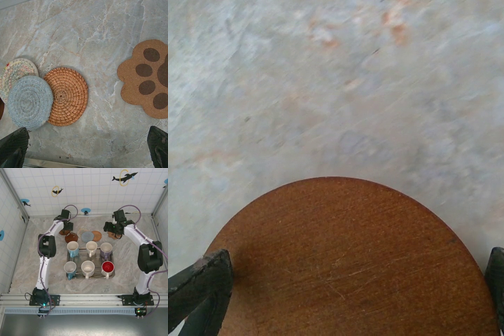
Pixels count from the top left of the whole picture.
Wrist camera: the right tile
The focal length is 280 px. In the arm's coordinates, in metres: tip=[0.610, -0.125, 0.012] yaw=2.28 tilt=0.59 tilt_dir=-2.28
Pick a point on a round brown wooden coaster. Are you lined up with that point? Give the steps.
Round brown wooden coaster: at (350, 266)
Spot straight below the gripper: (359, 263)
Gap right in the picture ~ -0.003 m
Gap up in the picture ~ 0.001 m
Picture right, in the arm's axes = (cos(yaw), sin(yaw)) = (cos(2.28), sin(2.28)) = (-0.651, 0.759)
Picture up, in the arm's axes = (-sin(yaw), cos(yaw)) = (-0.759, -0.651)
Move = gap right * picture right + gap up * picture up = -0.003 * (-0.651, 0.759) + 0.001 * (-0.759, -0.651) = (0.001, -0.003) m
Target = tip + move = (0.610, -0.125) + (0.001, -0.003) = (0.611, -0.128) m
Distance to move = sqrt(0.001**2 + (-0.003)**2) = 0.003 m
Lined up (within 0.02 m)? 0.003 < 0.02, so yes
